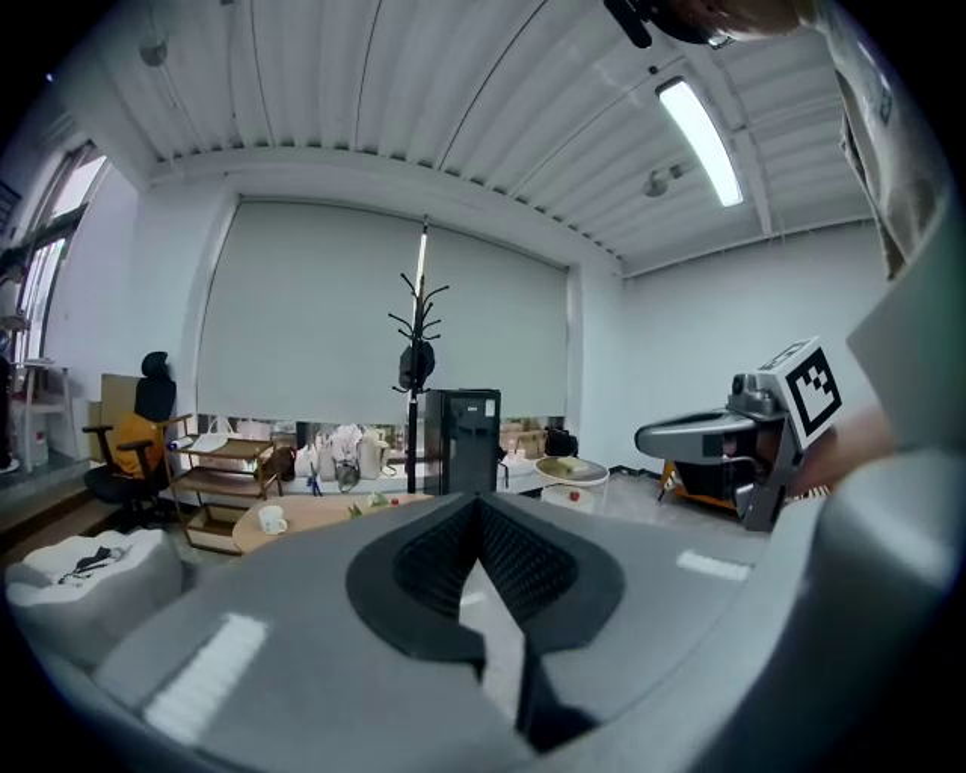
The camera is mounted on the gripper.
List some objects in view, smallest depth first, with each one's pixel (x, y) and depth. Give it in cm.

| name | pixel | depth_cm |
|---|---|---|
| black coat rack | [415, 332] | 129.7 |
| white bag | [307, 459] | 132.0 |
| white bag | [325, 467] | 133.1 |
| black cabinet | [461, 426] | 134.3 |
| white bag | [344, 441] | 146.4 |
| white bag | [372, 452] | 150.2 |
| round side table | [554, 480] | 157.9 |
| black bag | [560, 443] | 224.8 |

